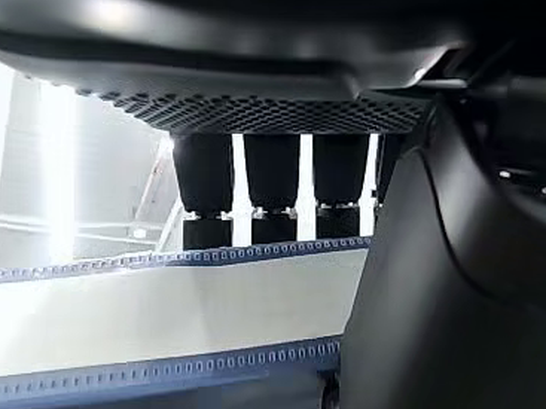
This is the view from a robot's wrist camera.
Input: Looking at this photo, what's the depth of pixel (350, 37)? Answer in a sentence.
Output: The picture puts pixel (350, 37) at a depth of 2.1 inches.
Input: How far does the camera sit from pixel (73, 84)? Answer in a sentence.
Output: From the lens, pixel (73, 84) is about 2.7 inches away.
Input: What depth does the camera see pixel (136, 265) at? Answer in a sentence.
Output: Measured from the camera, pixel (136, 265) is 4.8 inches away.
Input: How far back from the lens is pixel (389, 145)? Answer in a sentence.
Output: The estimated depth of pixel (389, 145) from the camera is 4.7 inches.
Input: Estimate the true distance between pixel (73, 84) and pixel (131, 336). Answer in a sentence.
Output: Pixel (73, 84) and pixel (131, 336) sit about 2.4 inches from each other.
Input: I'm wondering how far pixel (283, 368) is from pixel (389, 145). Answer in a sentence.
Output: Pixel (389, 145) and pixel (283, 368) sit about 2.5 inches from each other.
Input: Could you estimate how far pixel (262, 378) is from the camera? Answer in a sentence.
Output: From the lens, pixel (262, 378) is about 3.8 inches away.
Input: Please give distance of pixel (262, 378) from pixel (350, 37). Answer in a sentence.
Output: As the crow flies, pixel (262, 378) to pixel (350, 37) is 2.9 inches.
